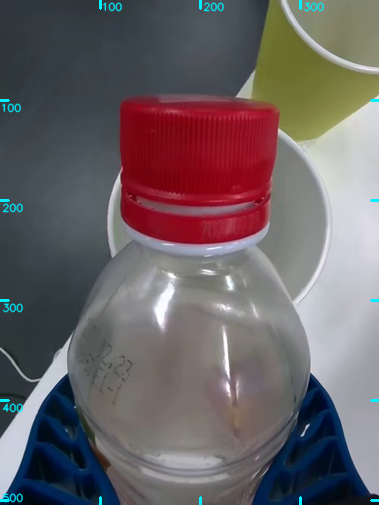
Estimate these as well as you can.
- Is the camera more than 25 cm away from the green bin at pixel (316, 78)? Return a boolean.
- true
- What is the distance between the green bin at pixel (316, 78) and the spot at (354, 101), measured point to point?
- I get 7.4 cm.
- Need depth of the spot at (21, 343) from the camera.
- That's 118.1 cm.
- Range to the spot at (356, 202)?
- That's 52.4 cm.
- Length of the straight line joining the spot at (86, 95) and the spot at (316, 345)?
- approx 124.9 cm
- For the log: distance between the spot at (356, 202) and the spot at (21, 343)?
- About 121.3 cm apart.
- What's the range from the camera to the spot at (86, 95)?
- Looks like 124.8 cm.
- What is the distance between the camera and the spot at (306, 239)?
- That's 32.0 cm.
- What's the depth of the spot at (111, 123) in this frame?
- The camera is 124.5 cm from the spot at (111, 123).
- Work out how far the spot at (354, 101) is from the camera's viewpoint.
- Approximately 37.0 cm.
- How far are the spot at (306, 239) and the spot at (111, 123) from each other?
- approx 114.3 cm
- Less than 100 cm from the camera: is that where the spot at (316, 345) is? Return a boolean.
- true
